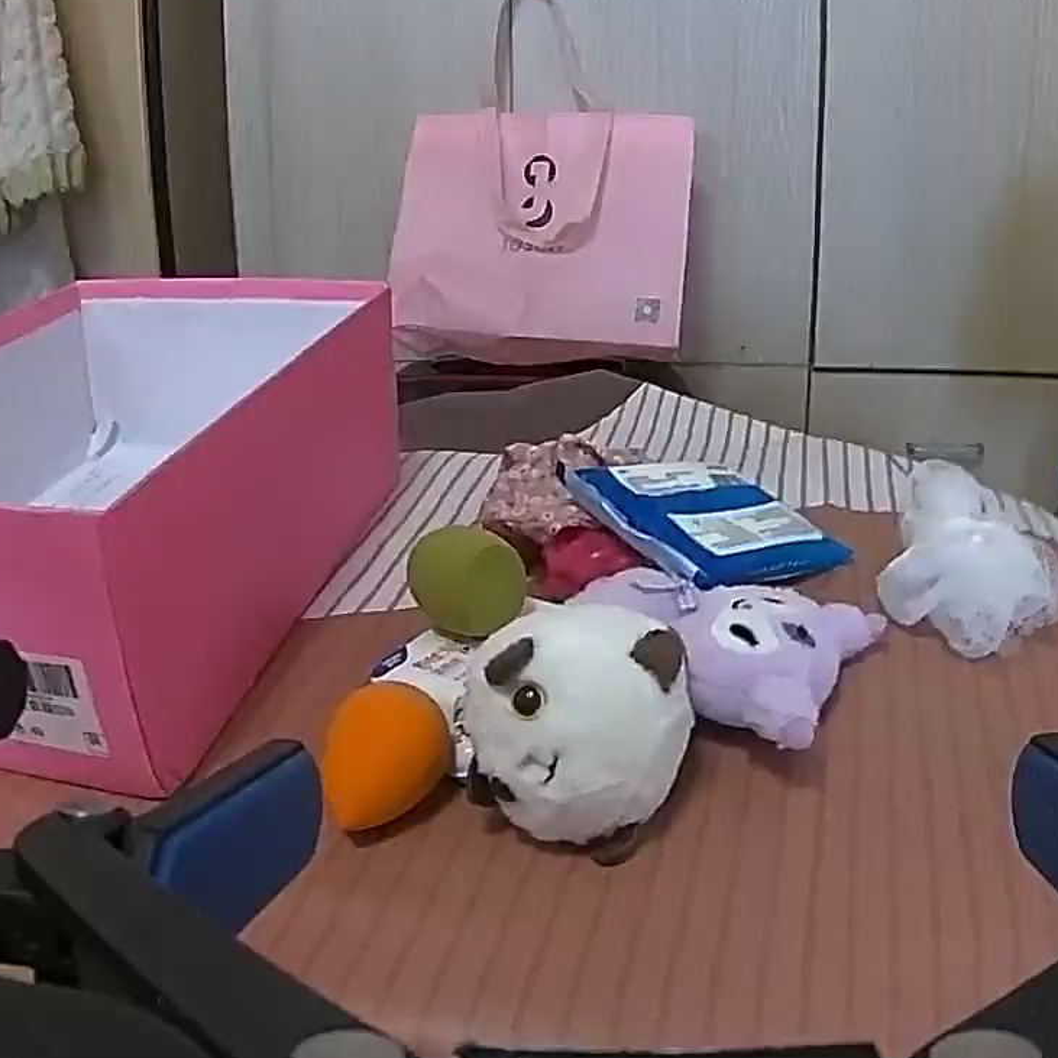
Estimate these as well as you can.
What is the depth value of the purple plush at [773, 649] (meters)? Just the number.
0.37
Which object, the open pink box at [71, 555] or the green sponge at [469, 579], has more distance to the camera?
green sponge
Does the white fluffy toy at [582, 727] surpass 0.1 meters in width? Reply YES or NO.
NO
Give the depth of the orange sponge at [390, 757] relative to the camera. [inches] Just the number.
12
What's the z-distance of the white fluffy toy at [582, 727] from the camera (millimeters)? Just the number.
302
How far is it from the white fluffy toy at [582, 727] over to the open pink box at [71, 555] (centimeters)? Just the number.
16
